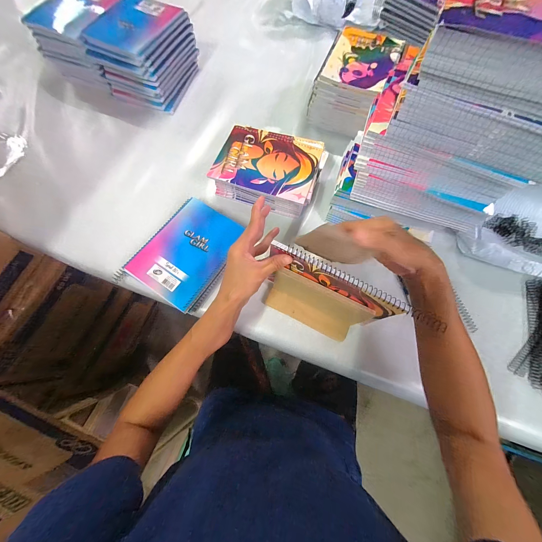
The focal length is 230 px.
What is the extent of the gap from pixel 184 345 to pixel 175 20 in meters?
0.760

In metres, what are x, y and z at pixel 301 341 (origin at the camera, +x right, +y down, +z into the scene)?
(0.057, 0.131, 0.426)

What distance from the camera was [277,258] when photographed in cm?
31.9

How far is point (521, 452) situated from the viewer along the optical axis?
2.711 ft

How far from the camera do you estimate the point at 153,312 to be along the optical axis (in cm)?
115.3

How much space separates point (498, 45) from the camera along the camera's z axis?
18.6 cm

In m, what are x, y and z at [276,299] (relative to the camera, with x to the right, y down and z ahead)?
(0.011, 0.053, 0.429)

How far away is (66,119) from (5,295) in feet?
1.495

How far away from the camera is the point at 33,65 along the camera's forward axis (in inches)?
25.10

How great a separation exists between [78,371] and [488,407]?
109.1cm

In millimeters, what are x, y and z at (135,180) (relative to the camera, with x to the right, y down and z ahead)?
(-323, -216, 543)

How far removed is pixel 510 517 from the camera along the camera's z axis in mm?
219

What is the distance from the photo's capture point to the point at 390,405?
107.8 centimetres

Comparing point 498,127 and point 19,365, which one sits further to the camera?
point 19,365

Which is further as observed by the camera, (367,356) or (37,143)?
(37,143)

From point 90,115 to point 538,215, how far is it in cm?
110.5

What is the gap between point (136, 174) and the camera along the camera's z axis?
54.9 centimetres

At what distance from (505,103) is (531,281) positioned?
17.04 inches

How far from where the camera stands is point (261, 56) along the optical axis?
2.263 ft

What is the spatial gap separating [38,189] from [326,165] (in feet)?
2.161

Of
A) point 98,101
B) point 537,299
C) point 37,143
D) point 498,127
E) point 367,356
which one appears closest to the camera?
point 498,127

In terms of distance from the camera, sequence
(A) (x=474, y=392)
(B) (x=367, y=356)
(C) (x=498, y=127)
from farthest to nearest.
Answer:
1. (B) (x=367, y=356)
2. (A) (x=474, y=392)
3. (C) (x=498, y=127)

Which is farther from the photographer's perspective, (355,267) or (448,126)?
(355,267)
